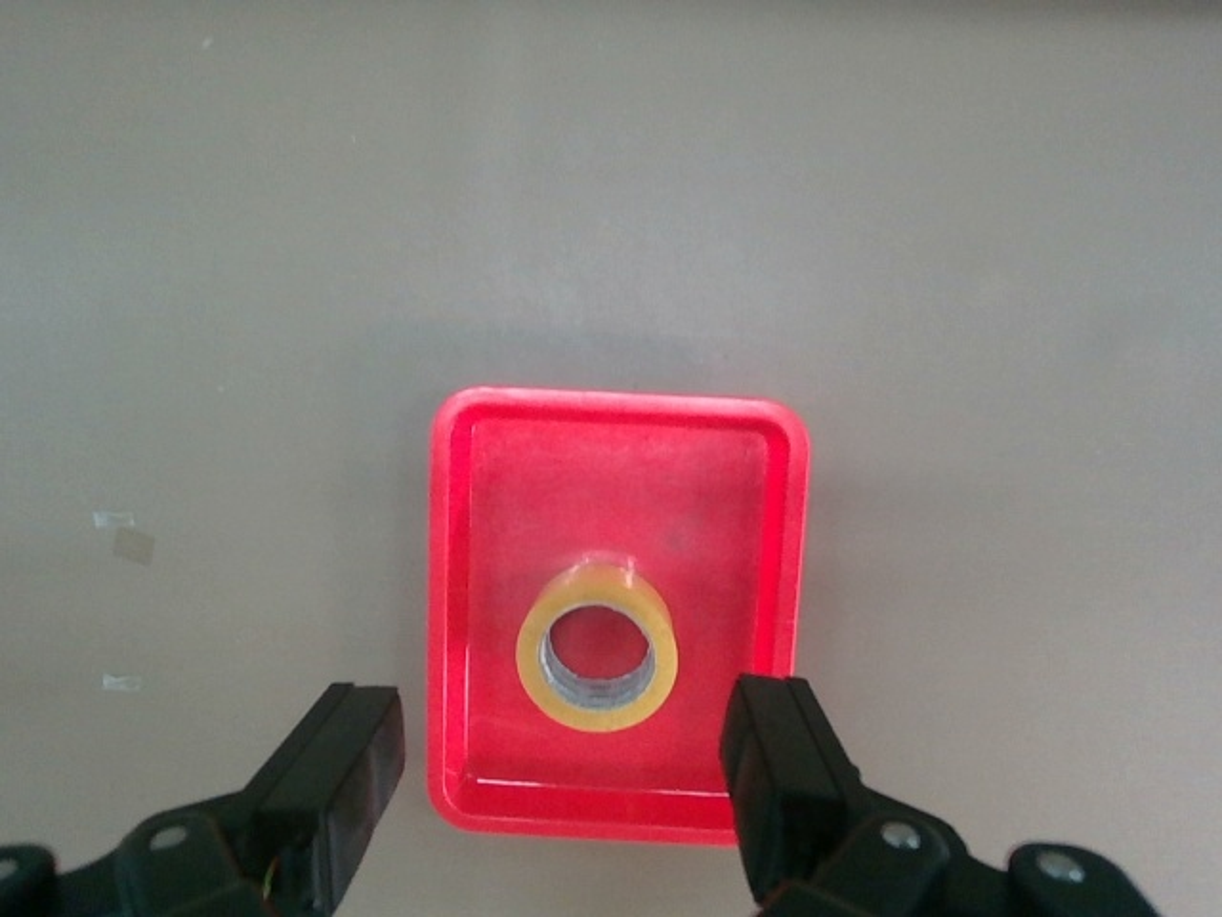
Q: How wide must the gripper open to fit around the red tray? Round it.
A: 26 centimetres.
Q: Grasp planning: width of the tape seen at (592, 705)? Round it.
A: 11 centimetres.
